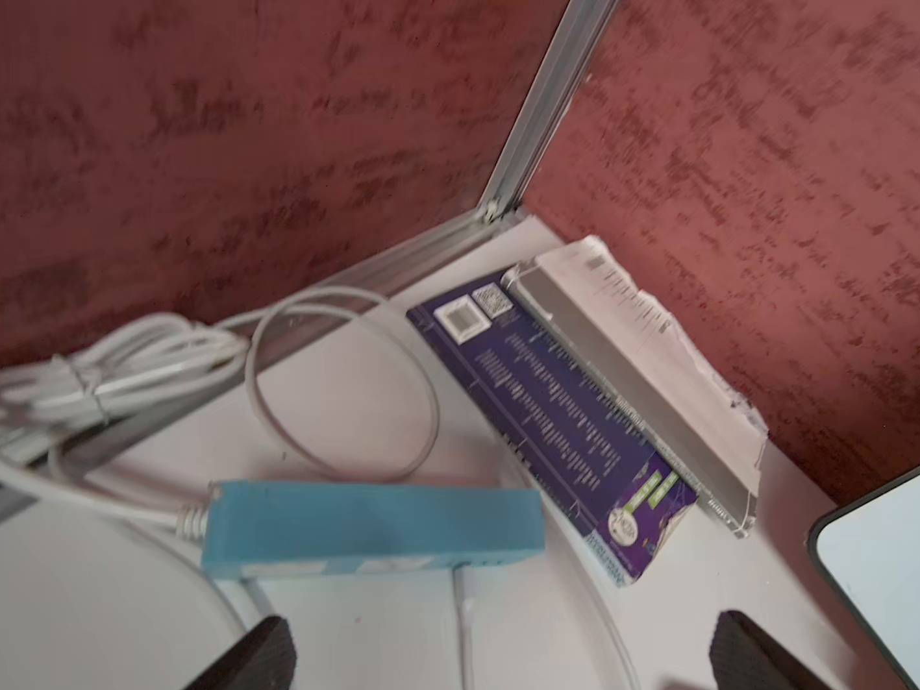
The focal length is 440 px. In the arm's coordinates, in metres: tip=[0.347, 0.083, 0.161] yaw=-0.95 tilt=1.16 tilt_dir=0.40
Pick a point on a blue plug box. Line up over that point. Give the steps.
Blue plug box: pixel (371, 533)
Spot straight below the gripper: (356, 685)
Error right in the image ≈ -0.011 m (measured in the arm's xy plane; from this camera angle, the point appears right of the landing spot)
Error up in the image ≈ 0.055 m
Image right, in the arm's axes = (cos(yaw), sin(yaw)) = (cos(-0.95), sin(-0.95)) = (0.582, -0.813)
Image up, in the arm's axes = (-sin(yaw), cos(yaw)) = (0.813, 0.582)
Move = error right × image right + error up × image up = -0.011 × (0.582, -0.813) + 0.055 × (0.813, 0.582) = (0.038, 0.041) m
New position = tip + move = (0.347, 0.083) + (0.038, 0.041) = (0.385, 0.124) m
Distance to move = √(0.038² + 0.041²) = 0.056 m
Lined up before the move (within 0.02 m)? 0.056 ≥ 0.02, so no
